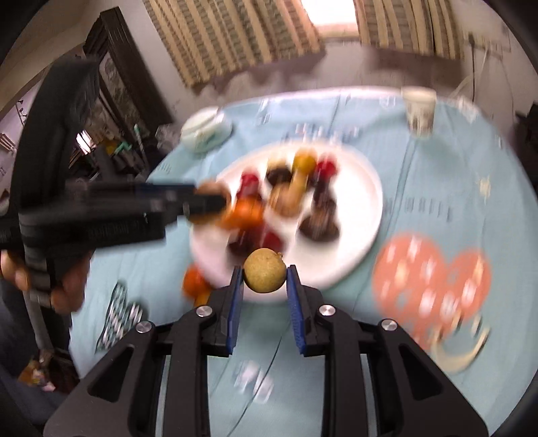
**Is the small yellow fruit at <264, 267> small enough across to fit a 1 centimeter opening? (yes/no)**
no

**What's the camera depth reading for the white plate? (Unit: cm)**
The distance from the camera to the white plate is 20.8 centimeters.

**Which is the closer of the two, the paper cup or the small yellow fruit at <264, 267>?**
Between the paper cup and the small yellow fruit at <264, 267>, the lens is nearest to the small yellow fruit.

